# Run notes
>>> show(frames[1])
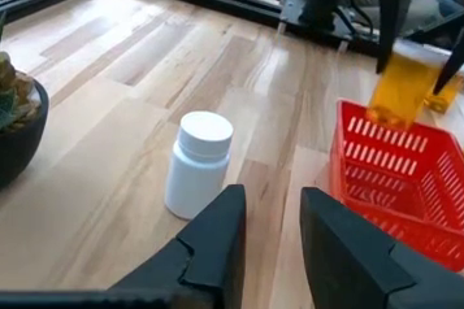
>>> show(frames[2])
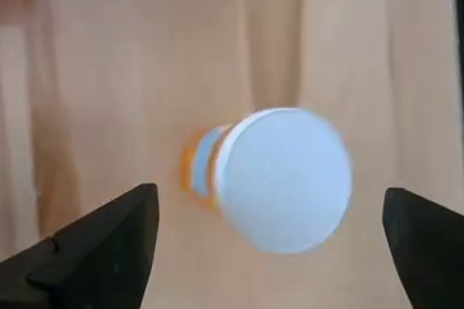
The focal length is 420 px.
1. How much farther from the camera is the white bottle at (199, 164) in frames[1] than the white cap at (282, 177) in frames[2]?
0.142m
